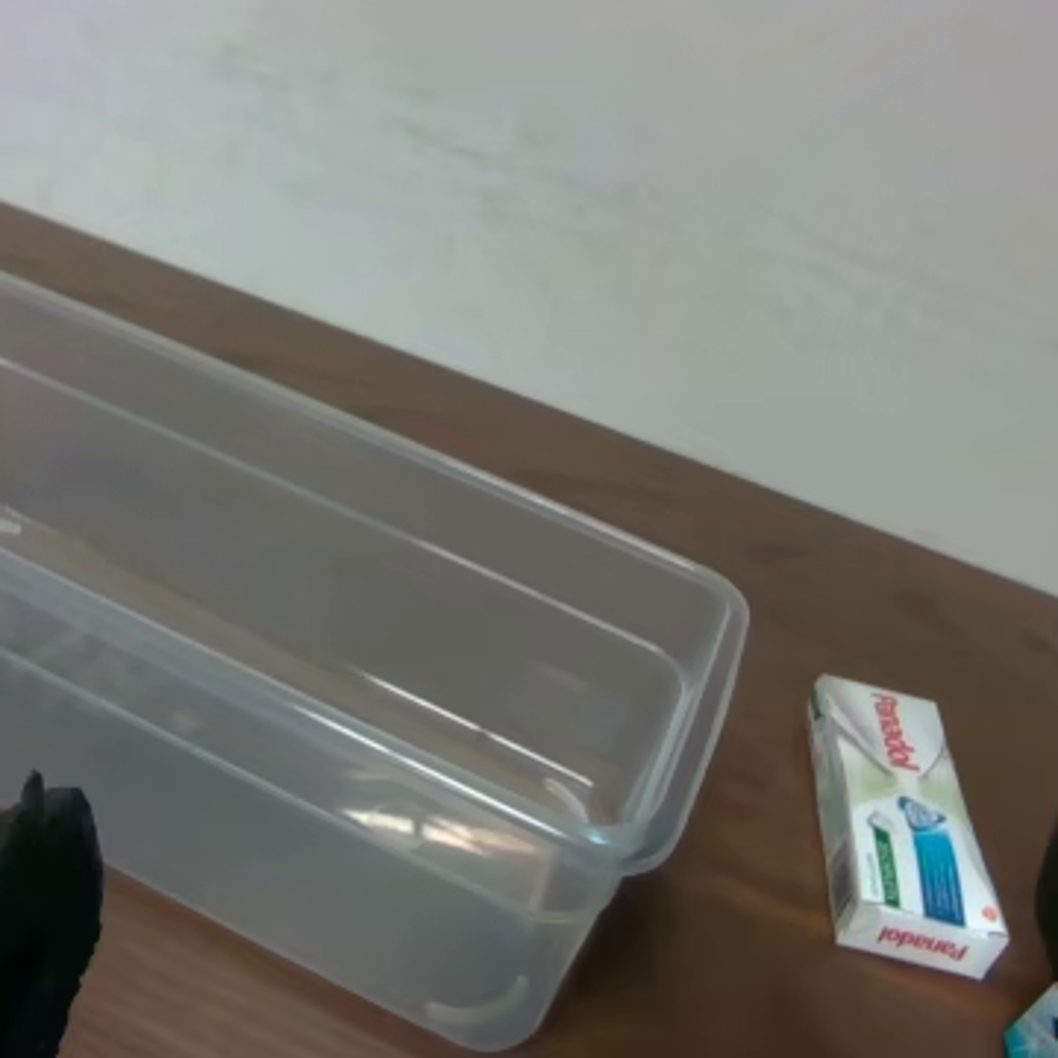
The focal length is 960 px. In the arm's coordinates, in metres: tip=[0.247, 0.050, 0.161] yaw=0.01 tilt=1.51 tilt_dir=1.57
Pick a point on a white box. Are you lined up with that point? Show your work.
White box: pixel (906, 824)
Going straight down, the gripper lands: below the picture
Offset right in the picture ≈ 0.155 m
Offset up in the picture ≈ 0.178 m
Picture right, in the arm's axes = (cos(yaw), sin(yaw)) = (cos(0.01), sin(0.01)) = (1.000, 0.010)
Picture up, in the arm's axes = (-sin(yaw), cos(yaw)) = (-0.010, 1.000)
Move = offset right * picture right + offset up * picture up = 0.155 * (1.000, 0.010) + 0.178 * (-0.010, 1.000) = (0.153, 0.180) m
Target = tip + move = (0.247, 0.050) + (0.153, 0.180) = (0.400, 0.230) m
Length of the move = sqrt(0.153^2 + 0.180^2) = 0.236 m
Lined up (within 0.02 m)? 0.236 >= 0.02, so no
